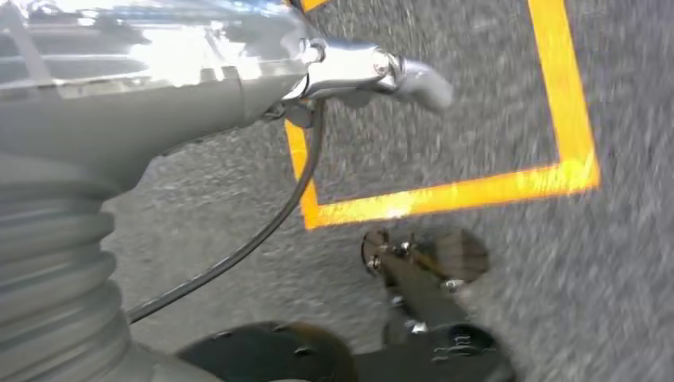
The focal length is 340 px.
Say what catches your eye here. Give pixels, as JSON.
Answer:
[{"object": "yellow floor marking", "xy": [445, 195]}]

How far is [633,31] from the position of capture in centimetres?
26.2

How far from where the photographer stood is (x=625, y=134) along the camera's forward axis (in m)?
0.270

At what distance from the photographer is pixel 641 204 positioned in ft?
0.884

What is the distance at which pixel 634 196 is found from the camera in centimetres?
27.1

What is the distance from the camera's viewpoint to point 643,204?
0.269 m

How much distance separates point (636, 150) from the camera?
0.268 m
